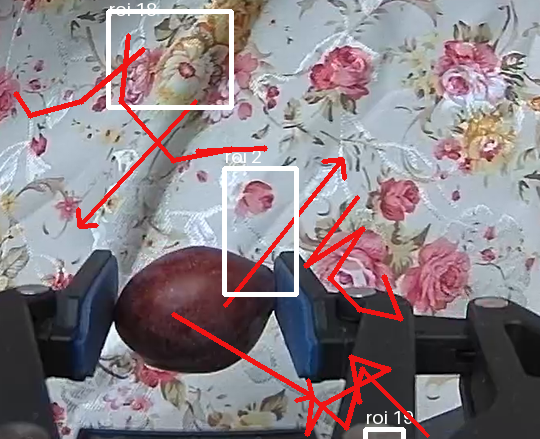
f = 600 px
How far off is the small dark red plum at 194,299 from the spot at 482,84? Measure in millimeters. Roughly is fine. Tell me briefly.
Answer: 165 millimetres or so.
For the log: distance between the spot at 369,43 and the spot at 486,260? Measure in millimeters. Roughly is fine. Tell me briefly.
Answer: ~99 millimetres
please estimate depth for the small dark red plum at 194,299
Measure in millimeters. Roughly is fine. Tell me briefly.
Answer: 126 millimetres, roughly.
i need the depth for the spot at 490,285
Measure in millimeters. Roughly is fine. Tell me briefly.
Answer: Close to 221 millimetres.
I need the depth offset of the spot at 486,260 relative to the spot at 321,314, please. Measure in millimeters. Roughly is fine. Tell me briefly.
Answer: About 119 millimetres further away.
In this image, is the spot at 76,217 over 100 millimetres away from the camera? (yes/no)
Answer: Yes.
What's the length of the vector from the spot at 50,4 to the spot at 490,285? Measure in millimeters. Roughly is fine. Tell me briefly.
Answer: About 217 millimetres.
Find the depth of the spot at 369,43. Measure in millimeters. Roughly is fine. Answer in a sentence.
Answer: Its depth is about 239 millimetres.
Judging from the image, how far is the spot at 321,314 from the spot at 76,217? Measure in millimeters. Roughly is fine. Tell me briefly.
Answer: Straight line: 161 millimetres.
